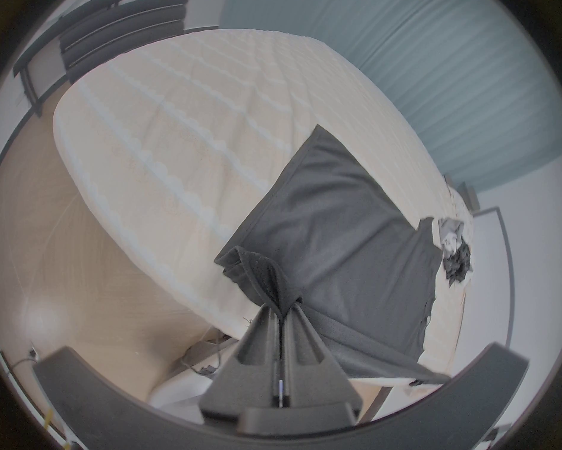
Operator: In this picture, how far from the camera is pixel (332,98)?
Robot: 353 mm
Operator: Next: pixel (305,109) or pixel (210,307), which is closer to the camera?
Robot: pixel (210,307)
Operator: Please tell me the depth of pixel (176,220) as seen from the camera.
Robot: 144 mm
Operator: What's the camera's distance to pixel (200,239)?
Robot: 150 mm
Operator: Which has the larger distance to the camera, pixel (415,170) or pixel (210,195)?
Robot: pixel (415,170)
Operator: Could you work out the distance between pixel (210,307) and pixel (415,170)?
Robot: 798 mm
